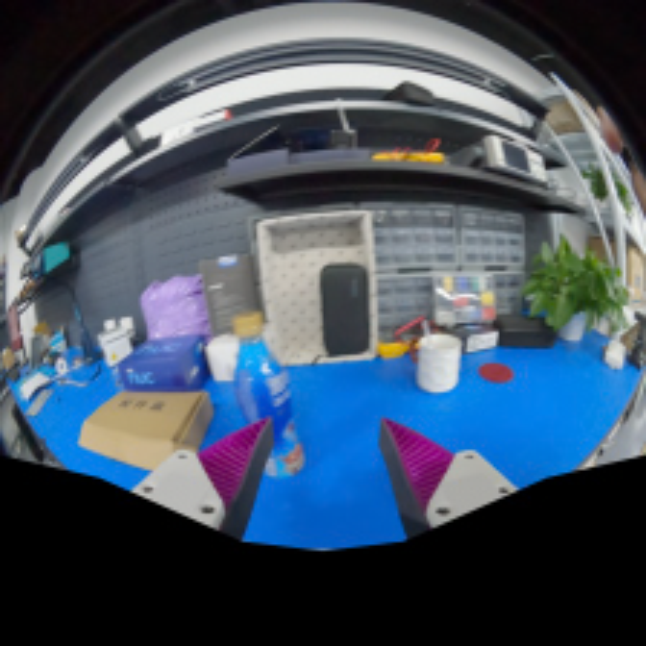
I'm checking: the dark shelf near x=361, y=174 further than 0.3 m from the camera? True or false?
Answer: True
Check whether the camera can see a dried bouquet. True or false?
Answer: False
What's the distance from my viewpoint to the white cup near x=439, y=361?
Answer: Depth: 0.404 m.
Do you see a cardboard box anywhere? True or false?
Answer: True
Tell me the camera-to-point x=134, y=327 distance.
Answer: I'd say 0.893 m.
